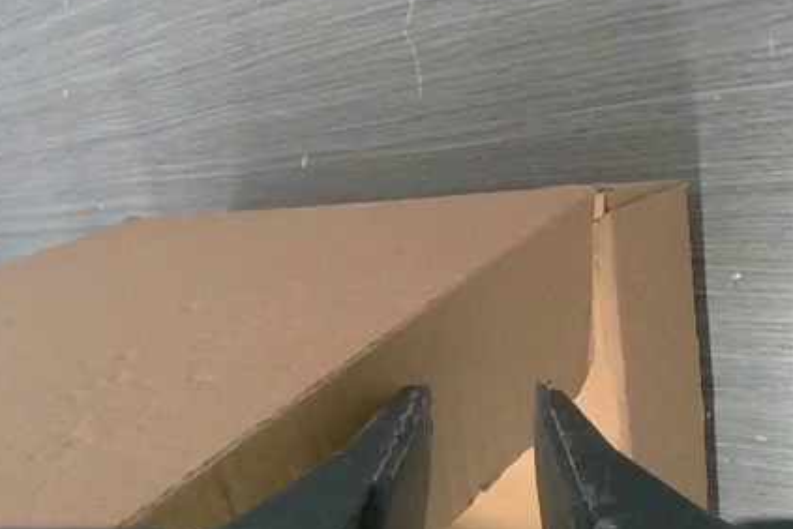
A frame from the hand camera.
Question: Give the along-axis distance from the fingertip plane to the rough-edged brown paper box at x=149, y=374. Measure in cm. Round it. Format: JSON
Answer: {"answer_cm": 1}

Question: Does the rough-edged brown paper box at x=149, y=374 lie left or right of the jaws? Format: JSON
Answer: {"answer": "left"}

